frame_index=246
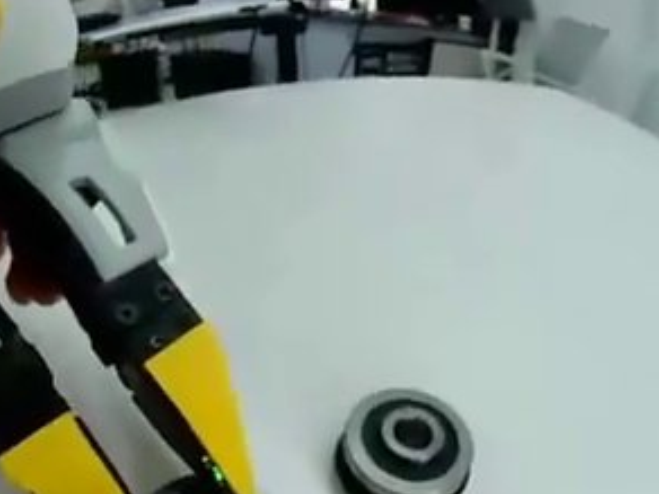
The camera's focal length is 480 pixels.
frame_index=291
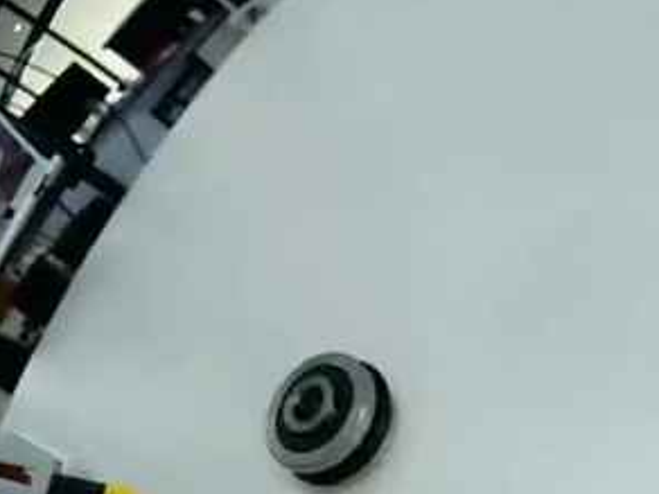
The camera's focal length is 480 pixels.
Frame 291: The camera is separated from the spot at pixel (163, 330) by 294 millimeters.
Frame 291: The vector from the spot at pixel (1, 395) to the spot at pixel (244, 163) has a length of 3088 millimeters.
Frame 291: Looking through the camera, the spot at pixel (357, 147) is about 289 millimeters away.
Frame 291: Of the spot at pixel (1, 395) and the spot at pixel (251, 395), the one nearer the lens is the spot at pixel (251, 395).
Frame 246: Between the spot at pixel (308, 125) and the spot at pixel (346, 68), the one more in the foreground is the spot at pixel (308, 125).
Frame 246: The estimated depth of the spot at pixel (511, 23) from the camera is 1990 millimeters.
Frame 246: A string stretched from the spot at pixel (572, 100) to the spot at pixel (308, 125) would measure 697 millimeters.
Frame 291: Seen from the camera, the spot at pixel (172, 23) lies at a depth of 2453 millimeters.
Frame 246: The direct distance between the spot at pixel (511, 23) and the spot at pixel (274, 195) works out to 2192 millimeters.
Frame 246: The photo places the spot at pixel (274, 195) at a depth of 313 millimeters.
